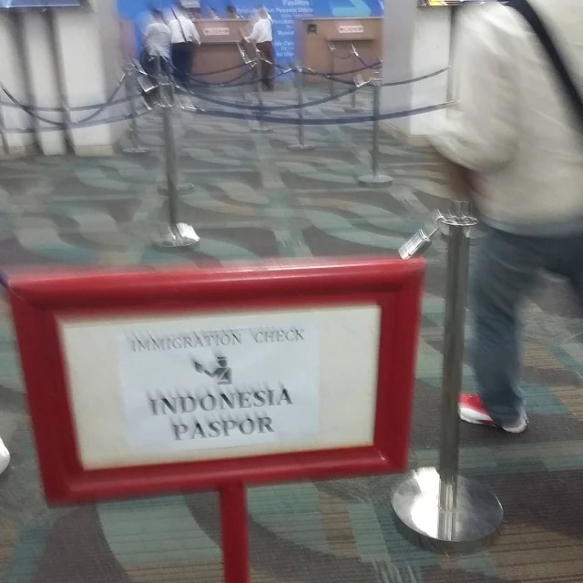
Q1. In actual size, not how it looks in the picture, is the stanchion base @ 444,524 or the chrome stanchion pole @ 442,488 bigger? Return JSON.
A1. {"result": "chrome stanchion pole"}

Q2. Which one is closer to the lens, the red sneaker @ 483,415 or the stanchion base @ 444,524, in this image? Return JSON.
A2. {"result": "stanchion base"}

